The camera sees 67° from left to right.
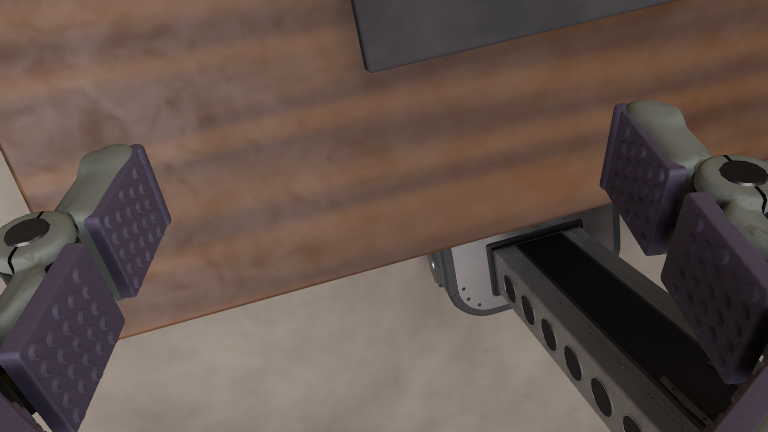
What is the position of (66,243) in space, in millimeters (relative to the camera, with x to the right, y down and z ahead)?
(-58, 5, 107)

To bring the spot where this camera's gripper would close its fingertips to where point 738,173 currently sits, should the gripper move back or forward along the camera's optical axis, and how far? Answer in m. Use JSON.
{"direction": "back", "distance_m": 0.034}

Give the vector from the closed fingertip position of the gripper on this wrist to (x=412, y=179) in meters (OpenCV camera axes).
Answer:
(0.025, -0.018, 0.349)

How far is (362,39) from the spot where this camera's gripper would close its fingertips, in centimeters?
30.6

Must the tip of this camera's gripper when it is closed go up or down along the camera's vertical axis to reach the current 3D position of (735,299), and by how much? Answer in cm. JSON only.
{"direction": "down", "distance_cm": 2.6}

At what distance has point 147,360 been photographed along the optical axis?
4.795 feet

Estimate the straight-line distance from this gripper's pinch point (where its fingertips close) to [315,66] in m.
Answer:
0.320

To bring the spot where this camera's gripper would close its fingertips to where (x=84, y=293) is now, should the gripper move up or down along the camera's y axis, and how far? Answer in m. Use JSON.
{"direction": "down", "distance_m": 0.027}

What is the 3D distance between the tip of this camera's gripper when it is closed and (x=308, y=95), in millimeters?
322

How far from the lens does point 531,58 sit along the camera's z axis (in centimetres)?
47.2

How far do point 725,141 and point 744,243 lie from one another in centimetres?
51.9

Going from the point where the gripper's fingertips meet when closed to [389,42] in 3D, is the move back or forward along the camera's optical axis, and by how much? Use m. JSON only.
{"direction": "forward", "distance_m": 0.287}

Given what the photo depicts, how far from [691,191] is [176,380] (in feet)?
5.142

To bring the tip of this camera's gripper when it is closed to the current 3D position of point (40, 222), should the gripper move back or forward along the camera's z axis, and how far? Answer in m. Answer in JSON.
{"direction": "back", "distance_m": 0.030}

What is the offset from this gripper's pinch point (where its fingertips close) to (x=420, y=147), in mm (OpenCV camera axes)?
(31, -43, 340)

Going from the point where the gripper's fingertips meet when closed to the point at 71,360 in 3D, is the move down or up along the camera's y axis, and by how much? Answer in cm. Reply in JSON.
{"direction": "down", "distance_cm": 3.8}

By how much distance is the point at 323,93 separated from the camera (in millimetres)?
448

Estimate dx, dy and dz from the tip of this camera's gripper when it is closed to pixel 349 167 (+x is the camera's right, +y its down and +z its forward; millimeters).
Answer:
(-27, -26, 334)

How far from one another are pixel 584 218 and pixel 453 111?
2.933ft

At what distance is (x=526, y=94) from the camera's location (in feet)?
1.581
